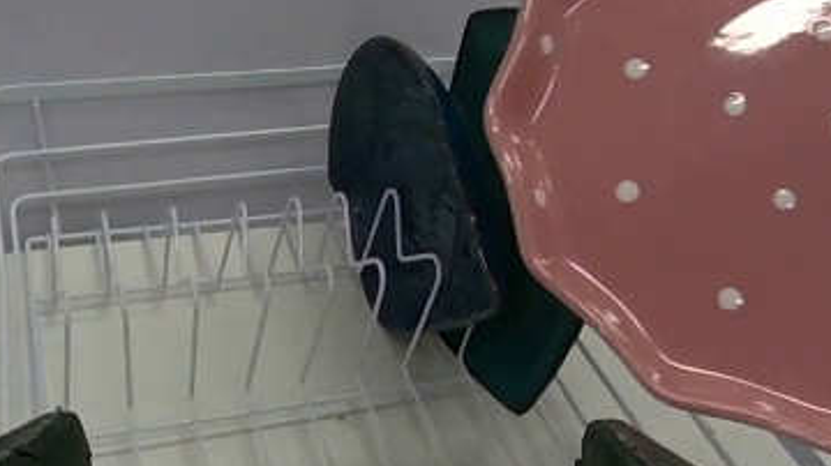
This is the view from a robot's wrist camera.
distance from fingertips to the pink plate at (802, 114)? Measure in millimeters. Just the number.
199

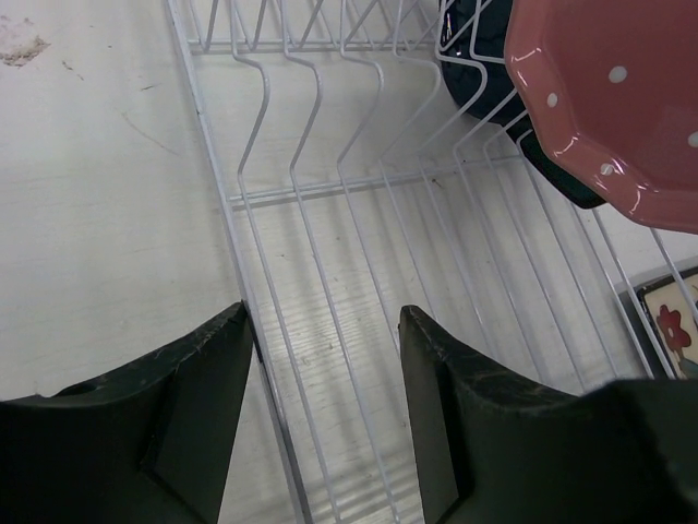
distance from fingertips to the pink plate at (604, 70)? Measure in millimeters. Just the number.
156

